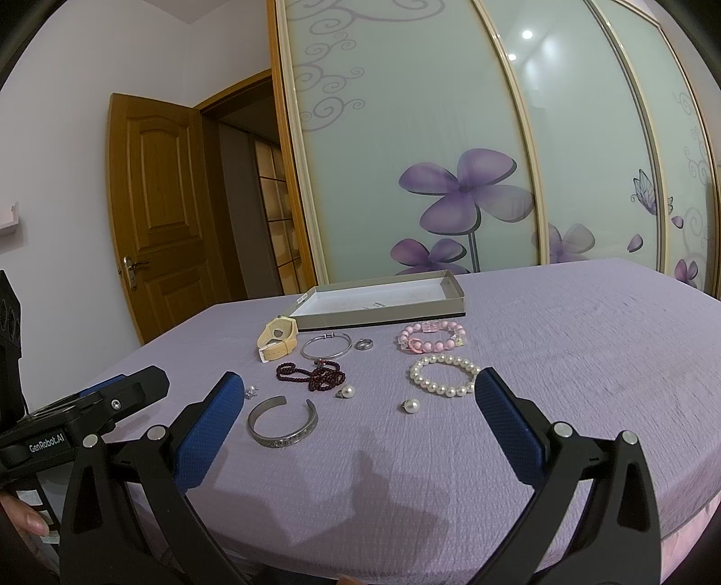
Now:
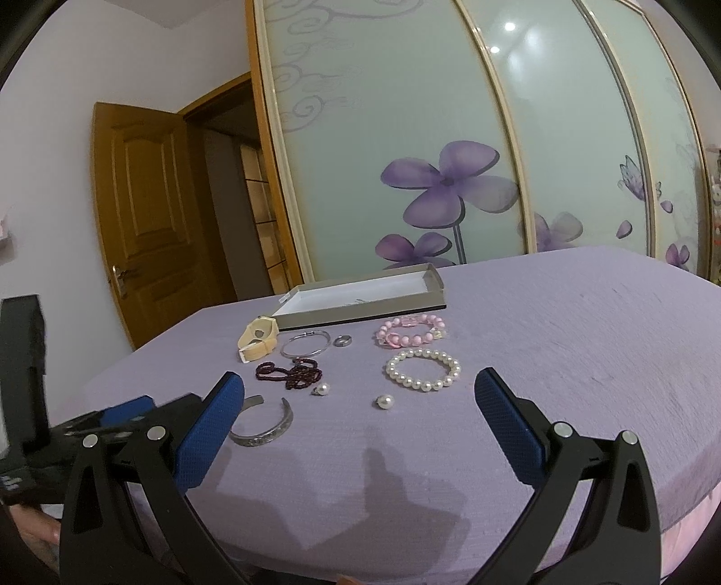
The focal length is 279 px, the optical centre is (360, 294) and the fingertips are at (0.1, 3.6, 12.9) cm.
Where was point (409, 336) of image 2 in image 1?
[431, 342]
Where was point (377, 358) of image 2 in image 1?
[400, 363]
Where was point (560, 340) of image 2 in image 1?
[573, 350]
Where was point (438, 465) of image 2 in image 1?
[464, 467]
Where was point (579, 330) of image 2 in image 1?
[591, 342]
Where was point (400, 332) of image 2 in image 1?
[422, 338]
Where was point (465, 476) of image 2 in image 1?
[488, 477]
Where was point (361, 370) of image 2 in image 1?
[384, 374]
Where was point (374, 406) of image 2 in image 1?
[400, 409]
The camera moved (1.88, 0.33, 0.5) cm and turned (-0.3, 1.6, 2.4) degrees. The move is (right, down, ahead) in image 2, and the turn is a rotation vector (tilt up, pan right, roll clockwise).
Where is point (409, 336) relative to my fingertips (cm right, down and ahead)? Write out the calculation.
In image 1: (431, 342)
Lens distortion: small
Without the rotation = (431, 342) rotated by (0.3, -1.6, -2.4) degrees = (425, 337)
Shift in x = 425 - 409 = 16 px
Pixels from centre = 425 - 360 = 65 px
Depth = (focal length * move right - pixels from centre * move ahead) / shift = (279 * 1.88 - 65 * 0.5) / 16 = (524.52 - 32.5) / 16 = 492.02 / 16 = 30.8 cm
Right of the camera ≈ 5.6 cm
Down from the camera ≈ 4.8 cm
Offset = (right, down, depth) - fingertips = (5.6, 4.8, 30.8) - (0.1, 3.6, 12.9) = (5.5, 1.2, 17.9) cm
Is that point where the fingertips would close? no
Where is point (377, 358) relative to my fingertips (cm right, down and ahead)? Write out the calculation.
In image 1: (400, 363)
Lens distortion: small
Without the rotation = (400, 363) rotated by (0.3, -1.6, -2.4) degrees = (395, 360)
Shift in x = 395 - 377 = 18 px
Pixels from centre = 395 - 360 = 35 px
Depth = (focal length * move right - pixels from centre * move ahead) / shift = (279 * 1.88 - 35 * 0.5) / 18 = (524.52 - 17.5) / 18 = 507.02 / 18 = 28.2 cm
Right of the camera ≈ 1.8 cm
Down from the camera ≈ 6.7 cm
Offset = (right, down, depth) - fingertips = (1.8, 6.7, 28.2) - (0.1, 3.6, 12.9) = (1.7, 3.1, 15.3) cm
Is that point where the fingertips would close? no
